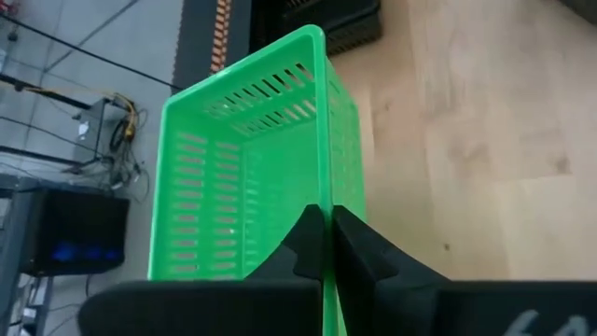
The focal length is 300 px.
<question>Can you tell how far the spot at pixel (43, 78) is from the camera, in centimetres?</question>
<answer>It's 367.0 cm away.</answer>
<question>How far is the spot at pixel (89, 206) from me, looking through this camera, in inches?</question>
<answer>Somewhere near 73.0 in.</answer>
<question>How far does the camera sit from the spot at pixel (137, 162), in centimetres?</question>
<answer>Depth: 211.7 cm.</answer>
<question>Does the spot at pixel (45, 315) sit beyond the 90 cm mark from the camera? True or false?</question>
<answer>true</answer>
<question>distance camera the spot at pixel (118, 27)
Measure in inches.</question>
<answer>It's roughly 114.1 in from the lens.</answer>
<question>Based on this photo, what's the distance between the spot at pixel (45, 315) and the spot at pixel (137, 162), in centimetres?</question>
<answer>I'd say 116.9 cm.</answer>
